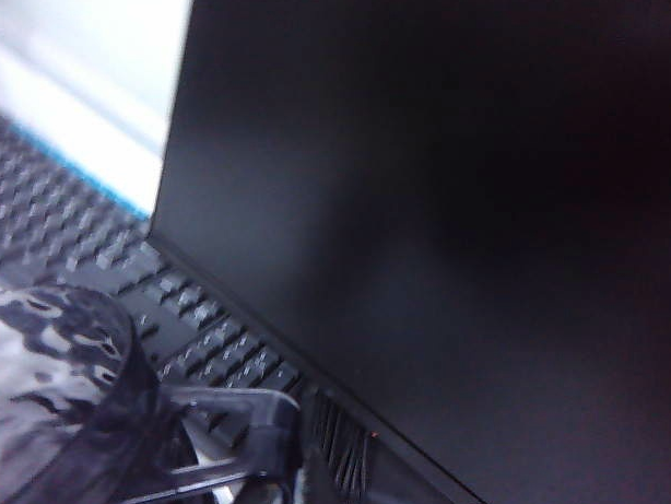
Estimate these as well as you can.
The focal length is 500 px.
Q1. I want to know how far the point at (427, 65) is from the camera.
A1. approximately 7.7in

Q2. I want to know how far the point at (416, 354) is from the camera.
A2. approximately 9.9in

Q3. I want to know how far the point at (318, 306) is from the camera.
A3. approximately 10.9in

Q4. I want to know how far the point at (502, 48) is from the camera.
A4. approximately 7.1in

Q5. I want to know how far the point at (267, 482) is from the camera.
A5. approximately 3.2in

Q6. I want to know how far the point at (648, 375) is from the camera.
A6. approximately 7.6in

